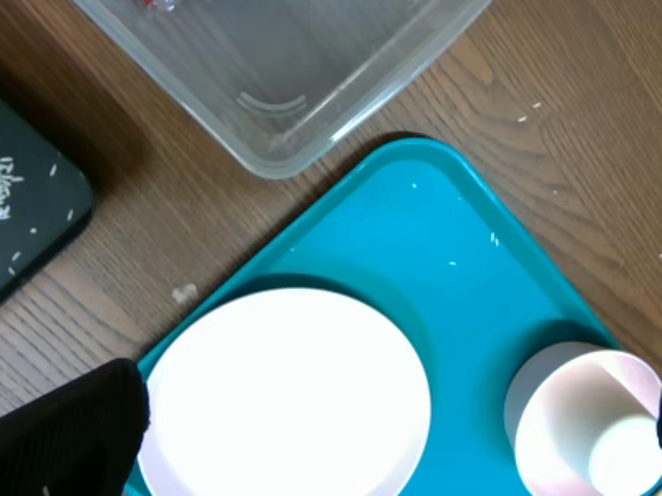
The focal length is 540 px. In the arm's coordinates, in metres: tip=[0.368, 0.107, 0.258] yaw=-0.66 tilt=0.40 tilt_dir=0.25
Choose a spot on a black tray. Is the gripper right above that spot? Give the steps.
Black tray: pixel (50, 198)
Spot straight below the gripper: (299, 195)
Offset right in the image ~ -0.143 m
Offset up in the image ~ 0.003 m
Image right, in the arm's axes = (cos(yaw), sin(yaw)) = (cos(-0.66), sin(-0.66)) = (0.790, -0.613)
Image up, in the arm's axes = (-sin(yaw), cos(yaw)) = (0.613, 0.790)
Move = offset right * image right + offset up * image up = -0.143 * (0.790, -0.613) + 0.003 * (0.613, 0.790) = (-0.111, 0.090) m
Goal = tip + move = (0.368, 0.107) + (-0.111, 0.090) = (0.257, 0.197) m
Distance to move = sqrt((-0.111)**2 + 0.090**2) = 0.143 m
Lined up (within 0.02 m)? 0.143 >= 0.02, so no
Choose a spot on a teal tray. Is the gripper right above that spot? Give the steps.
Teal tray: pixel (408, 239)
Spot straight below the gripper: (299, 195)
Offset right in the image ~ 0.072 m
Offset up in the image ~ -0.031 m
Image right, in the arm's axes = (cos(yaw), sin(yaw)) = (cos(-0.66), sin(-0.66)) = (0.790, -0.613)
Image up, in the arm's axes = (-sin(yaw), cos(yaw)) = (0.613, 0.790)
Move = offset right * image right + offset up * image up = 0.072 * (0.790, -0.613) + (-0.031) * (0.613, 0.790) = (0.038, -0.069) m
Goal = tip + move = (0.368, 0.107) + (0.038, -0.069) = (0.406, 0.038) m
Distance to move = sqrt(0.038**2 + (-0.069)**2) = 0.079 m
Lined up (within 0.02 m)? 0.079 >= 0.02, so no
